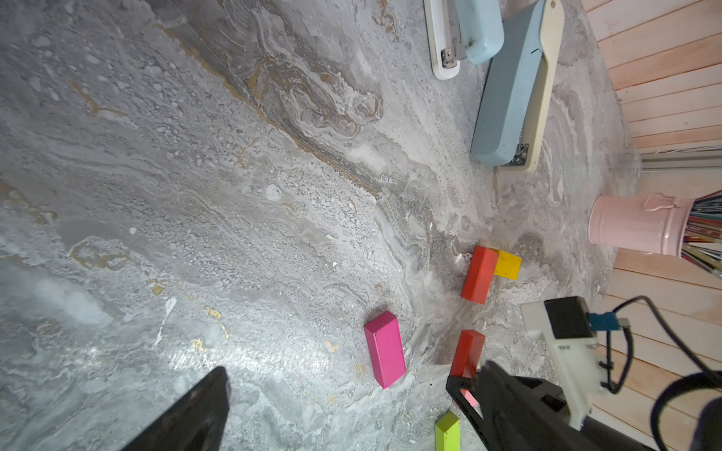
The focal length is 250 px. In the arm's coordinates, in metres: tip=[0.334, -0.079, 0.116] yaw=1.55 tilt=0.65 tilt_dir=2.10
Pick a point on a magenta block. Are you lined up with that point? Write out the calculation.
Magenta block: at (382, 327)
Where the gripper would land, going straight down: (278, 288)
Offset right in the image ≈ 0.084 m
Offset up in the image ≈ -0.046 m
Image right, in the arm's axes = (cos(yaw), sin(yaw)) = (cos(1.55), sin(1.55)) = (0.021, 1.000)
Image up, in the arm's axes = (-sin(yaw), cos(yaw)) = (-1.000, 0.021)
Move = offset right * image right + offset up * image up = 0.084 * (0.021, 1.000) + (-0.046) * (-1.000, 0.021) = (0.048, 0.083) m
New position = tip + move = (0.334, -0.079) + (0.048, 0.083) = (0.382, 0.004) m
Length of the move = sqrt(0.048^2 + 0.083^2) = 0.096 m
Lined up (within 0.02 m)? 0.096 >= 0.02, so no
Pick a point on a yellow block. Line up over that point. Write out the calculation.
Yellow block: at (510, 262)
Where the gripper would land, going straight down: (278, 288)
Offset right in the image ≈ 0.277 m
Offset up in the image ≈ -0.018 m, ignoring height (the point only appears above the landing spot because of the viewpoint)
Image right, in the arm's axes = (cos(yaw), sin(yaw)) = (cos(1.55), sin(1.55)) = (0.021, 1.000)
Image up, in the arm's axes = (-sin(yaw), cos(yaw)) = (-1.000, 0.021)
Move = offset right * image right + offset up * image up = 0.277 * (0.021, 1.000) + (-0.018) * (-1.000, 0.021) = (0.024, 0.277) m
New position = tip + move = (0.334, -0.079) + (0.024, 0.277) = (0.358, 0.198) m
Length of the move = sqrt(0.024^2 + 0.277^2) = 0.278 m
Lined up to begin with (within 0.02 m)? 0.278 >= 0.02, so no
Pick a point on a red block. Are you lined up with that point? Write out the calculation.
Red block: at (482, 267)
Where the gripper would land, going straight down: (278, 288)
Offset right in the image ≈ 0.220 m
Offset up in the image ≈ -0.015 m, ignoring height (the point only appears above the landing spot because of the viewpoint)
Image right, in the arm's axes = (cos(yaw), sin(yaw)) = (cos(1.55), sin(1.55)) = (0.021, 1.000)
Image up, in the arm's axes = (-sin(yaw), cos(yaw)) = (-1.000, 0.021)
Move = offset right * image right + offset up * image up = 0.220 * (0.021, 1.000) + (-0.015) * (-1.000, 0.021) = (0.020, 0.220) m
New position = tip + move = (0.334, -0.079) + (0.020, 0.220) = (0.354, 0.141) m
Length of the move = sqrt(0.020^2 + 0.220^2) = 0.221 m
Lined up (within 0.02 m)? 0.221 >= 0.02, so no
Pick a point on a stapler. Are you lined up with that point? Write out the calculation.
Stapler: at (520, 80)
Where the gripper would land, going straight down: (278, 288)
Offset right in the image ≈ 0.220 m
Offset up in the image ≈ 0.158 m
Image right, in the arm's axes = (cos(yaw), sin(yaw)) = (cos(1.55), sin(1.55)) = (0.021, 1.000)
Image up, in the arm's axes = (-sin(yaw), cos(yaw)) = (-1.000, 0.021)
Move = offset right * image right + offset up * image up = 0.220 * (0.021, 1.000) + 0.158 * (-1.000, 0.021) = (-0.153, 0.223) m
New position = tip + move = (0.334, -0.079) + (-0.153, 0.223) = (0.181, 0.144) m
Length of the move = sqrt((-0.153)^2 + 0.223^2) = 0.270 m
Lined up (within 0.02 m)? 0.270 >= 0.02, so no
